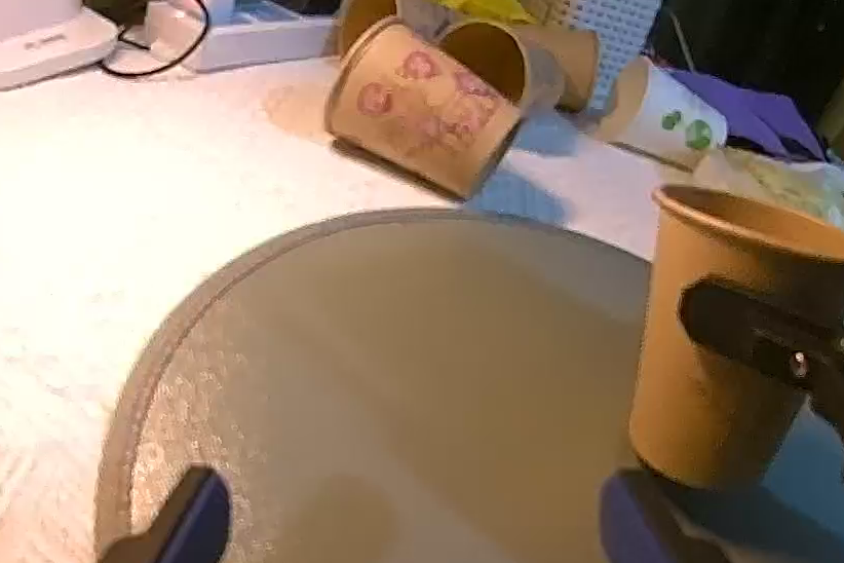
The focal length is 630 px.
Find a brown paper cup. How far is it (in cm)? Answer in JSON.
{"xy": [411, 107], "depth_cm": 28.5}
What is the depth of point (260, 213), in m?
0.26
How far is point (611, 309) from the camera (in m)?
0.27
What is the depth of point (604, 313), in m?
0.27
